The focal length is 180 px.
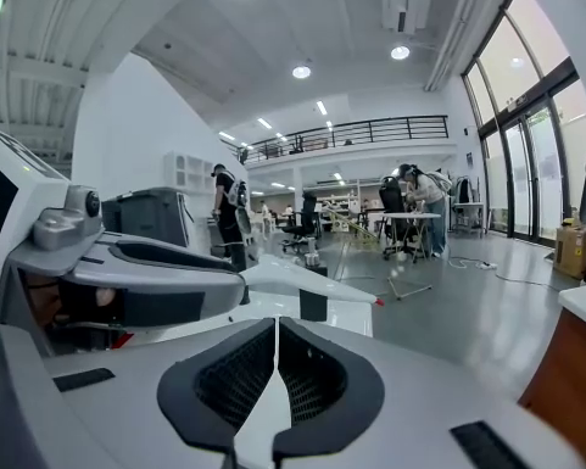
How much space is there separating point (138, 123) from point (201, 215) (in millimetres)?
1791

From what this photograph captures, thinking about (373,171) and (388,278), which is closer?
(388,278)

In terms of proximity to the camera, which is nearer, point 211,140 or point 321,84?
point 211,140

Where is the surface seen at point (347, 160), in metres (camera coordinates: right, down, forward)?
(1.649, -2.188, 5.160)

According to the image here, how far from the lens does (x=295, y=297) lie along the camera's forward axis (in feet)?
1.647

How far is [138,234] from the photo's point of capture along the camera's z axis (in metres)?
1.286

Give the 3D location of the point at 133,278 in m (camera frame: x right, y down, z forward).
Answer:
(-0.070, 0.020, 0.064)

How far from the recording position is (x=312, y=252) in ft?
1.323

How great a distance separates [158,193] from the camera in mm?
1319

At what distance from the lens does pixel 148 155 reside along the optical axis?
2086mm

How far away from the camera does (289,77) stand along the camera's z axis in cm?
412.6

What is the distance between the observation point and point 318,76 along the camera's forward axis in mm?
4118

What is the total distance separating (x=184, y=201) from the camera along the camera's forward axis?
5.298ft

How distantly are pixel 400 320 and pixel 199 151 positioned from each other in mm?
3914

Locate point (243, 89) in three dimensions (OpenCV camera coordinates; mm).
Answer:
(-1364, -4175, 4310)

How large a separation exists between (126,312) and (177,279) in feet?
0.094

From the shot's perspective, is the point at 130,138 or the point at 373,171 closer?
the point at 130,138

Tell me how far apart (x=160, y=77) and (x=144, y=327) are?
4014mm

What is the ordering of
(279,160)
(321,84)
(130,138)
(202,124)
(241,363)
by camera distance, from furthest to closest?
(279,160)
(321,84)
(202,124)
(130,138)
(241,363)

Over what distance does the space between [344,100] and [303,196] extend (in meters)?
3.713

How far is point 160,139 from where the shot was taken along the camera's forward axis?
7.438 feet

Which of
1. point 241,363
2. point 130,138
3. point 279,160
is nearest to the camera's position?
point 241,363

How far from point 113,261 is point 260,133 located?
21.813 feet
